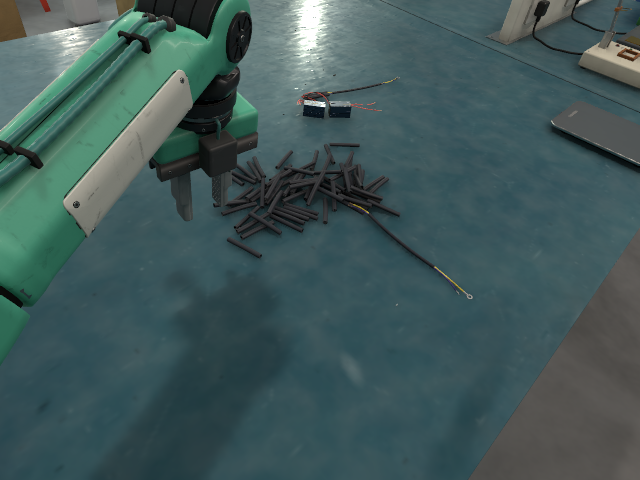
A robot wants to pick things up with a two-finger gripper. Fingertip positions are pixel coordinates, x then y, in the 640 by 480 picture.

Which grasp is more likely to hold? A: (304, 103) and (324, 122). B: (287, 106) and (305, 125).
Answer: A

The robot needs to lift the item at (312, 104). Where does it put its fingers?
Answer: [[294, 116], [329, 106]]

